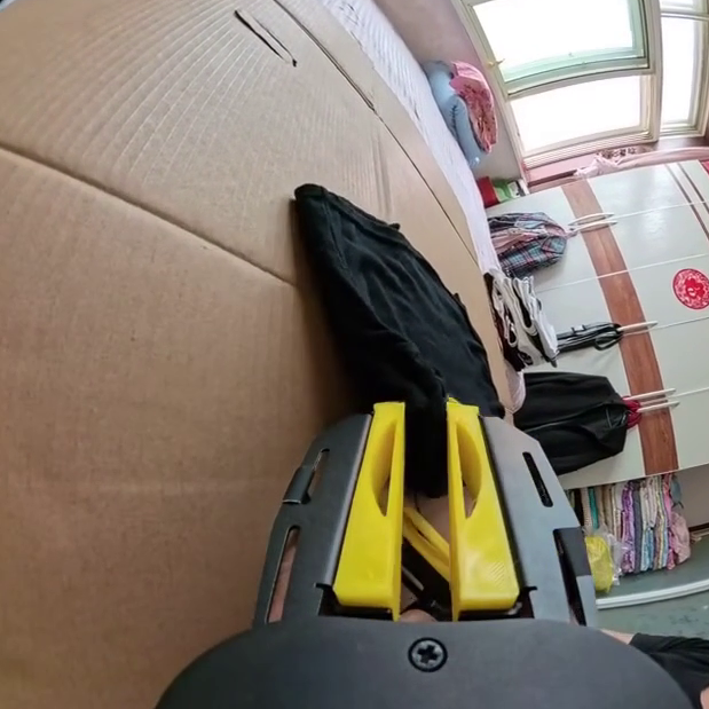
**Depth-wise, how much farther is pixel column 402, row 191 than pixel column 360, row 174? Use a full sentence.**
From the camera, pixel column 402, row 191 is more distant than pixel column 360, row 174 by 16.2 cm.

**Can you tell how far pixel column 438, row 198 is from the camera? Use a full sentence.**
Looking through the camera, pixel column 438, row 198 is about 92.8 cm away.

**From the camera, how far is pixel column 652, row 570? Use a full sentence.**
Pixel column 652, row 570 appears at a camera distance of 153.1 cm.

**Could you figure out which of pixel column 599, row 276 and pixel column 190, row 461 is farther away? Use a full sentence.**
When pixel column 599, row 276 and pixel column 190, row 461 are compared by camera distance, the farther is pixel column 599, row 276.

**Range to pixel column 687, row 495? Use a full sentence.**
The distance between the lens and pixel column 687, row 495 is 181.6 cm.

**What is the direct line distance between pixel column 190, row 461 and pixel column 687, row 495? Use a full sentence.**
The 3D distance between pixel column 190, row 461 and pixel column 687, row 495 comes to 391.0 cm.

**Let me check the distance from pixel column 402, row 191 to pixel column 599, row 276. Use a full sentence.**
The distance separating pixel column 402, row 191 and pixel column 599, row 276 is roughly 276.8 cm.

**how far pixel column 652, row 570 from pixel column 360, row 174
Use a full sentence.**
As the crow flies, pixel column 652, row 570 to pixel column 360, row 174 is 341.6 cm.

